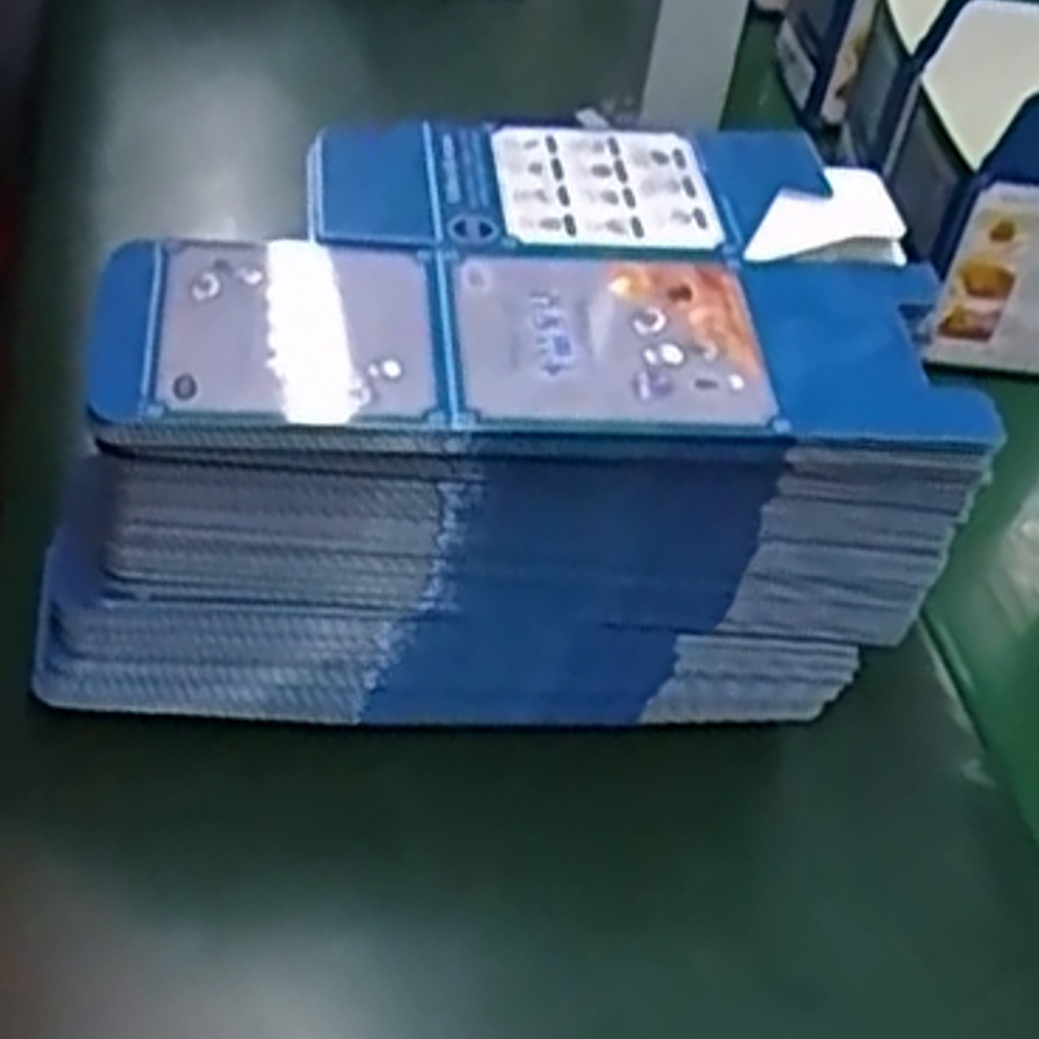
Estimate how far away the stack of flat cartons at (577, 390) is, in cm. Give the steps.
Opposite edges: (85, 426), (1000, 426)
True span ≈ 28.8 cm
Span in pixels = 1000 - 85 = 915 px
Focal length ≈ 1640 px
Distance from the camera = focal length × true span / span in pixels = 1640 × 28.8 / 915 = 51.6 cm
